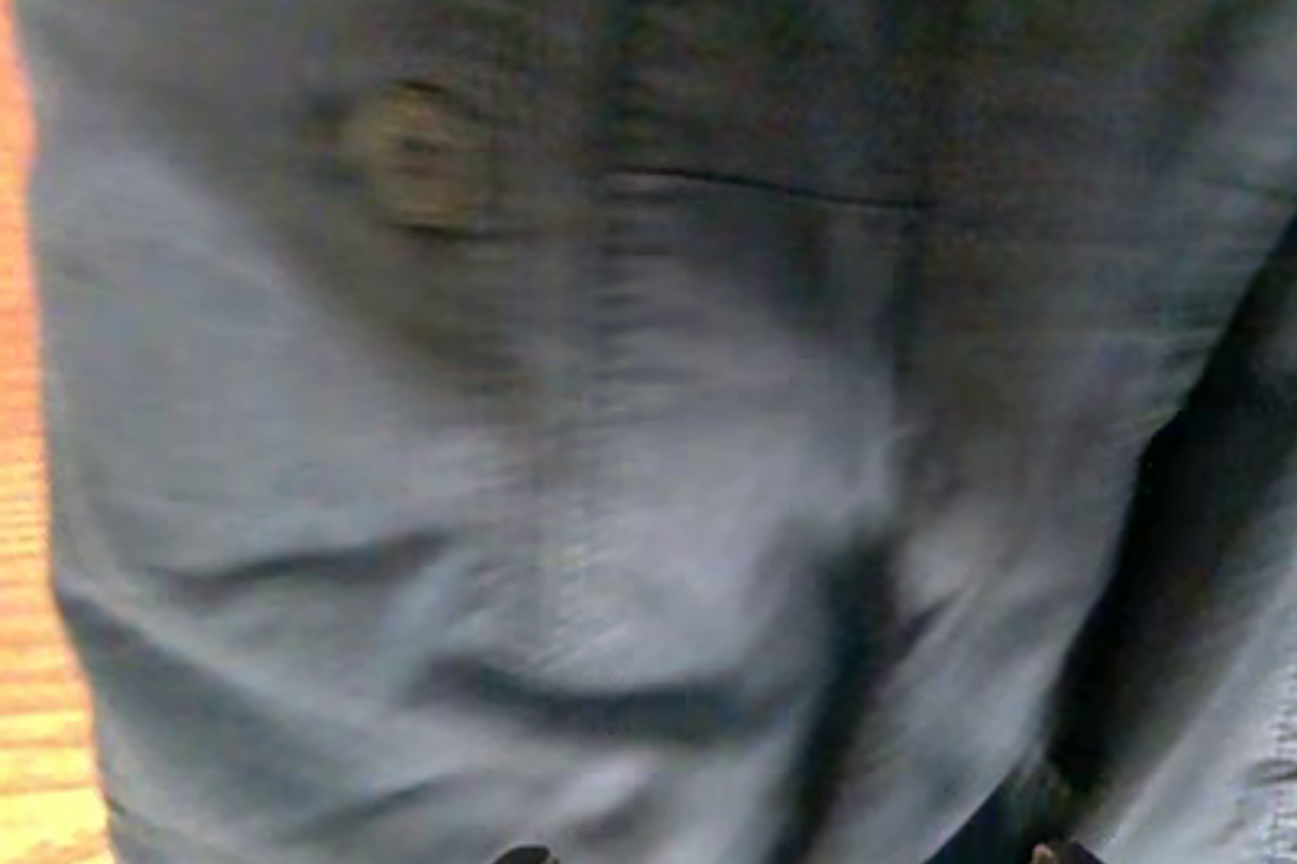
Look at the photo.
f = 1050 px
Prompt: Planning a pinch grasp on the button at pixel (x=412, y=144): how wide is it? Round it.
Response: Best guess: 2 cm.

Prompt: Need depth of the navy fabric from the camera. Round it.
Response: Looks like 21 cm.

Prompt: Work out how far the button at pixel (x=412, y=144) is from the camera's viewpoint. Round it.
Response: Depth: 19 cm.

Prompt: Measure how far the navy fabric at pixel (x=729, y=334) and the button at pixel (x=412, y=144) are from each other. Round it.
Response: Just about 7 cm.

